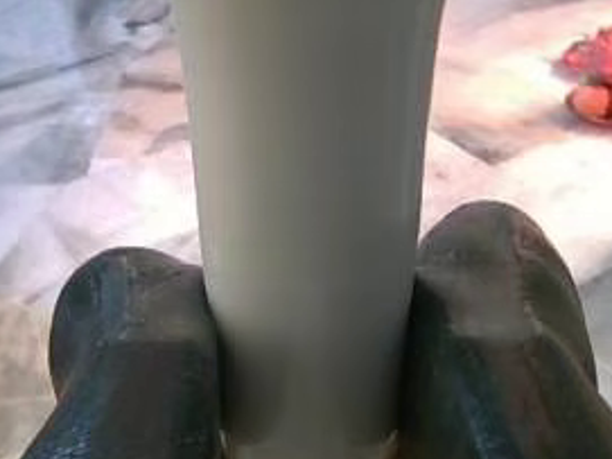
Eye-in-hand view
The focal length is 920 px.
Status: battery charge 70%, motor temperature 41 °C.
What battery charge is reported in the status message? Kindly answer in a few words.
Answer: 70% battery charge
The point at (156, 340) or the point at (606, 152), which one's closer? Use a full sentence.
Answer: Weighing the point at (606, 152) against the point at (156, 340) for camera distance, the nearer is the point at (156, 340).
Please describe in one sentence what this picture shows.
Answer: A smooth, pale grey object extends down the centre of the view between two dark, rounded gripper fingers, with a blurred, light-coloured background and something red at the right.
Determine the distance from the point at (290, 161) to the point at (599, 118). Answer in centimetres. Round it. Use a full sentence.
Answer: The vector from the point at (290, 161) to the point at (599, 118) has a length of 159 cm.
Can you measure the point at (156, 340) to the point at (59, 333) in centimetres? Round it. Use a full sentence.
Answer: The estimated distance from the point at (59, 333) to the point at (156, 340) is 3 cm.
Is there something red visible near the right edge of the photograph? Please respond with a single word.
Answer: Yes
